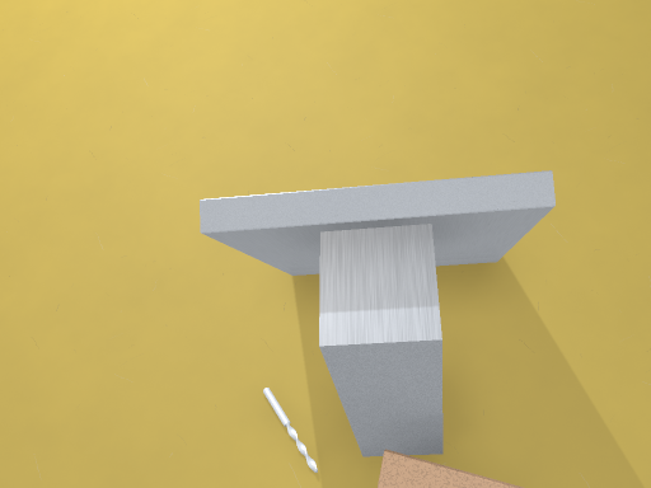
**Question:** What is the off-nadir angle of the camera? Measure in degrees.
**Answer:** 32 deg

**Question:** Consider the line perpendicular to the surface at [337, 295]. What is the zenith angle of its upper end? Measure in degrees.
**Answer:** 0 deg

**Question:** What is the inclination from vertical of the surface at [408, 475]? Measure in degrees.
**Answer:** 57 deg

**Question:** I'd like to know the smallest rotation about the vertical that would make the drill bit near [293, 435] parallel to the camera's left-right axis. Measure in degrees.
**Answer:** 58 deg

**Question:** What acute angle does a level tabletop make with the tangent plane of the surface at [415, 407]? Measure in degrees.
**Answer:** 90 deg

